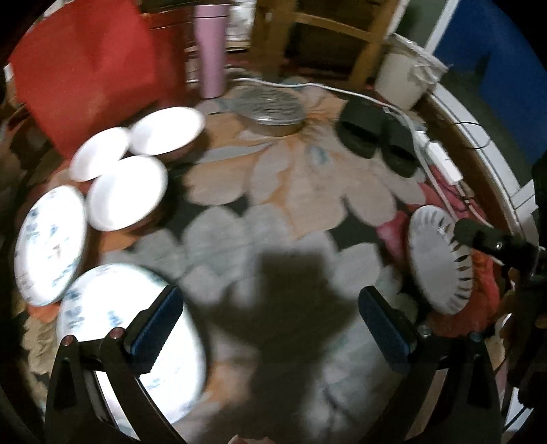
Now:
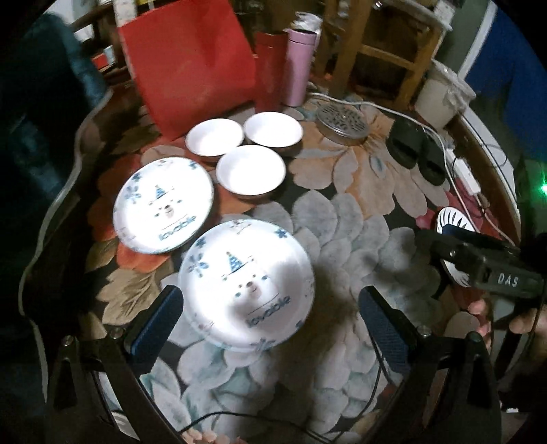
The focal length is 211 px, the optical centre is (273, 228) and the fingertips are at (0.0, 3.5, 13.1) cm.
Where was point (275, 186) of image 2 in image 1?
[150, 210]
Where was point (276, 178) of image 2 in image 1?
[152, 197]
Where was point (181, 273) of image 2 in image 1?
[61, 329]
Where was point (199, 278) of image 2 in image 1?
[83, 335]
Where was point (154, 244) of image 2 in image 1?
[46, 292]
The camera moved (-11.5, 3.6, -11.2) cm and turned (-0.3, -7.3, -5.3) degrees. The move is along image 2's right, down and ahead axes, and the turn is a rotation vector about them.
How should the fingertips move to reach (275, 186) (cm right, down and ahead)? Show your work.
In image 1: (150, 210)
Lens distortion: too large to triangulate
Estimated depth: about 33.3 cm
Right of the camera = (x - centre x) * depth / focal length = (275 - 273) * 33.3 / 211 = 0.3 cm
Down from the camera = (y - centre y) * depth / focal length = (186 - 228) * 33.3 / 211 = -6.6 cm
From the fingertips = (right, down, depth) - fingertips = (0.3, -6.6, 33.3) - (0.0, 3.5, 13.1) = (0.3, -10.1, 20.2) cm
Between the fingers? no
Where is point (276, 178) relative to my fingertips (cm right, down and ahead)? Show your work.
In image 1: (152, 197)
Lens distortion: too large to triangulate
Estimated depth: about 35.3 cm
Right of the camera = (x - centre x) * depth / focal length = (276 - 273) * 35.3 / 211 = 0.5 cm
Down from the camera = (y - centre y) * depth / focal length = (178 - 228) * 35.3 / 211 = -8.4 cm
From the fingertips = (right, down, depth) - fingertips = (0.5, -8.4, 35.3) - (0.0, 3.5, 13.1) = (0.5, -11.9, 22.2) cm
Between the fingers? no
